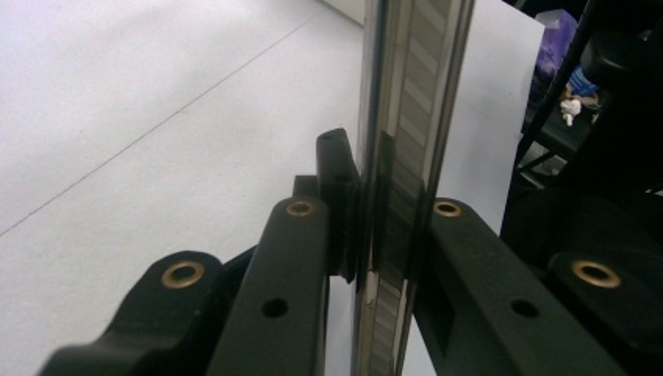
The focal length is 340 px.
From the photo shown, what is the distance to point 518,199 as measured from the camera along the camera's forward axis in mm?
248

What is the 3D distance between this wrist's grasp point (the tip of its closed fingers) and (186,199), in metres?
0.095

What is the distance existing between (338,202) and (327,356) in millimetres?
94

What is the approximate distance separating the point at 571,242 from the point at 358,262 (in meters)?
0.206

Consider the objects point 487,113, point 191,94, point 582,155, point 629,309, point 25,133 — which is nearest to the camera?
point 629,309

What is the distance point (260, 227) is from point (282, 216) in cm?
9.6

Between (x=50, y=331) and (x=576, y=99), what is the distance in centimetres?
91.3

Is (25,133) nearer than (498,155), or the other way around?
(25,133)

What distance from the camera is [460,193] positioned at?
0.226 meters

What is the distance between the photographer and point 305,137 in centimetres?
21.0

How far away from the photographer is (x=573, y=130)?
684mm

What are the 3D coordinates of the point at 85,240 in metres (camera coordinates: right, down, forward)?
(-0.104, 0.022, 0.142)

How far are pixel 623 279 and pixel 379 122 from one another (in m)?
0.052

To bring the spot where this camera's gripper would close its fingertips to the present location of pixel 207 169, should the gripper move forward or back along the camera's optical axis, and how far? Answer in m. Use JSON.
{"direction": "forward", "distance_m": 0.069}

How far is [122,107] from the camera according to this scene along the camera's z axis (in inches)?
7.16

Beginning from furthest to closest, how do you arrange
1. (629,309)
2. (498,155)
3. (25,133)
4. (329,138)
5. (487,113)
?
(487,113)
(498,155)
(25,133)
(329,138)
(629,309)

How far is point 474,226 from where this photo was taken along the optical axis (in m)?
0.075

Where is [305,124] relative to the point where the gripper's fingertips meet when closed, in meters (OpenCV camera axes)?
(-0.021, -0.036, 0.108)

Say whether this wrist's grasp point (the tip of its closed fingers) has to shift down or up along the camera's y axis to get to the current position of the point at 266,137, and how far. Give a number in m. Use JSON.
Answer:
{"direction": "up", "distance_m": 0.026}

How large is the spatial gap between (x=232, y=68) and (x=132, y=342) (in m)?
0.206

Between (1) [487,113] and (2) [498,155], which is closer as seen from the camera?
(2) [498,155]

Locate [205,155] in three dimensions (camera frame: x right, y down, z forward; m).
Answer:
(-0.067, -0.017, 0.181)

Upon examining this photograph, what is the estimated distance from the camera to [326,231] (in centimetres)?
7.3

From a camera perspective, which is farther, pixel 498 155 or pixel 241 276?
pixel 498 155

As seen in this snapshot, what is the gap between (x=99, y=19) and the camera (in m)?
0.210

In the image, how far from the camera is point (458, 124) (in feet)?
0.878

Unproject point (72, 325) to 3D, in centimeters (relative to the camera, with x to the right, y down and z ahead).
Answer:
(-9.7, 5.1, 12.6)
